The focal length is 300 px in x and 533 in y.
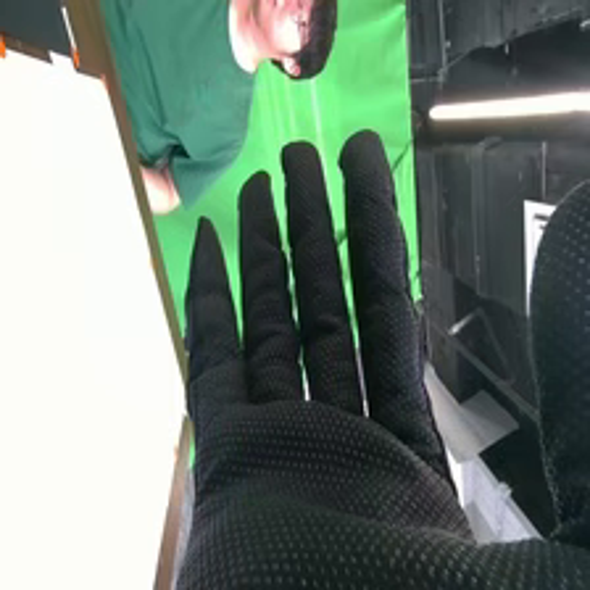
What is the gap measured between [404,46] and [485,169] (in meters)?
1.162

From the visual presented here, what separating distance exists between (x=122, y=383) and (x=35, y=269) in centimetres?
11.4

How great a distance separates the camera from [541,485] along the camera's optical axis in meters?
2.411

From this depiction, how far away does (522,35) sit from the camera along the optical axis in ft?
6.252

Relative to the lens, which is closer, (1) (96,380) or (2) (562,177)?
(1) (96,380)

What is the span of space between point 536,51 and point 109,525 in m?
2.501

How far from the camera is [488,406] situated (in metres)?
2.926

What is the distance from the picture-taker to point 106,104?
0.396 meters

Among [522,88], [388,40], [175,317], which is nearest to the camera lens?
[175,317]

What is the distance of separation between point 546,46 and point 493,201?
1.989 feet

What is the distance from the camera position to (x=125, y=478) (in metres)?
0.287

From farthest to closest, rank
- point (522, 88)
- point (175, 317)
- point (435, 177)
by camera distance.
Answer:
point (435, 177) > point (522, 88) > point (175, 317)

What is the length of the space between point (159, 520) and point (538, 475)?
3103mm

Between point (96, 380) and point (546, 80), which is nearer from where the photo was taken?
point (96, 380)

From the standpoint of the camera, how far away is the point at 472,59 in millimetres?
2264

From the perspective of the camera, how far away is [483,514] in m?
2.578

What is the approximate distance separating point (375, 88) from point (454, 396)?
2.424 m

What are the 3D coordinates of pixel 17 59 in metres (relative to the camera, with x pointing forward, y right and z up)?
(0.241, -0.229, 0.107)

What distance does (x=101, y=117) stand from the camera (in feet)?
1.224

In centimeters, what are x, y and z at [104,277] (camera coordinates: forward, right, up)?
(31.4, -20.7, 0.9)

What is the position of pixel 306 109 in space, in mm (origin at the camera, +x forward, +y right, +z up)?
(1458, 43, 507)

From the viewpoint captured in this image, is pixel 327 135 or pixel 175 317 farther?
pixel 327 135

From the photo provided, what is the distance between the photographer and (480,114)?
2071 mm
